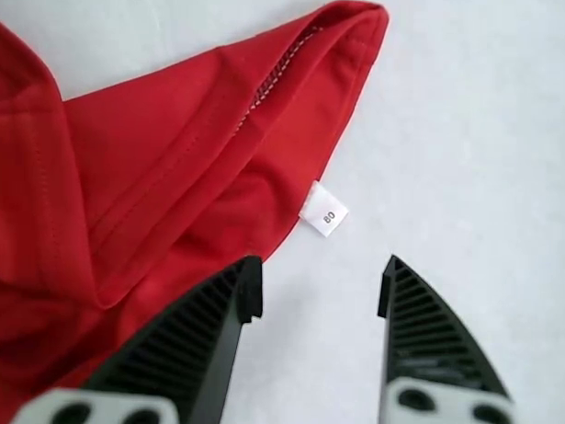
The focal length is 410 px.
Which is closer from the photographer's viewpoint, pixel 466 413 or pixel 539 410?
pixel 466 413

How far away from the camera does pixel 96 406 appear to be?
0.236ft

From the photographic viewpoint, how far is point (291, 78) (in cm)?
14.0

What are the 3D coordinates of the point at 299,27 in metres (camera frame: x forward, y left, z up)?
(0.136, -0.005, 0.060)

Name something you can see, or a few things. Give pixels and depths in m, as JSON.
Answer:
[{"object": "red shirt", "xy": [163, 164], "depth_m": 0.151}]

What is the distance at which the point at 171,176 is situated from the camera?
150 mm

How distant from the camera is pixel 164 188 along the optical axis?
0.15 m

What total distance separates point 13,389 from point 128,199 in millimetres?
92

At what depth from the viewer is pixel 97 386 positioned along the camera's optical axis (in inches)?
3.15

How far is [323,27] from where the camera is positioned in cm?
14.0

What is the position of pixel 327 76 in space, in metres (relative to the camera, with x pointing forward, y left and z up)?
(0.148, -0.016, 0.048)

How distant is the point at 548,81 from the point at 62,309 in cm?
20.7

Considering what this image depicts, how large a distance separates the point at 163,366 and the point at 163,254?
80 millimetres

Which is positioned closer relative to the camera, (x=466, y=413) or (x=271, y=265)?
(x=466, y=413)

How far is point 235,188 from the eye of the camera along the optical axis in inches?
6.14

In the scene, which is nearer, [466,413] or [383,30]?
[466,413]

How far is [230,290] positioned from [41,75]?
0.353 feet

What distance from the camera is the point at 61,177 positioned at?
0.483ft
